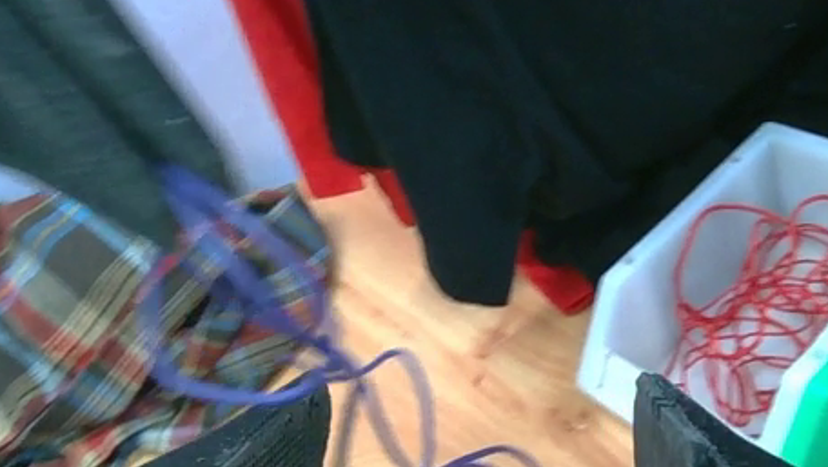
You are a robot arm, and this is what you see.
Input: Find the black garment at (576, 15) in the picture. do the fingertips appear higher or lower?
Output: lower
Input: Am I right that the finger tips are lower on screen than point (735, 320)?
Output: yes
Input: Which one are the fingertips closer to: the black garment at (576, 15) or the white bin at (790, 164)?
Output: the black garment
